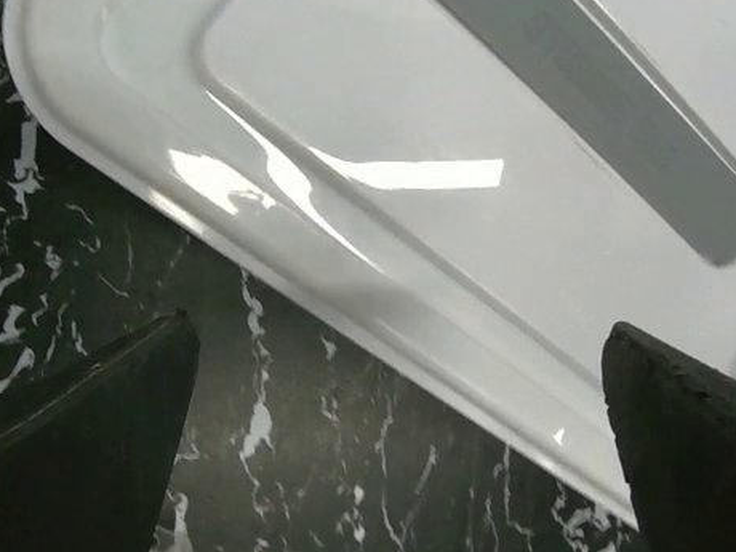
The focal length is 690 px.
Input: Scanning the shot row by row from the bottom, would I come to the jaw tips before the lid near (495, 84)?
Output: yes
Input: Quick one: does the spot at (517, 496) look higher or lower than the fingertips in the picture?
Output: lower
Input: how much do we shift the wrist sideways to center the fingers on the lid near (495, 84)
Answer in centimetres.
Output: right by 2.9 cm
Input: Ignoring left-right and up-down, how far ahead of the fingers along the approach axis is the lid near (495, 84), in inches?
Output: about 3.3 in
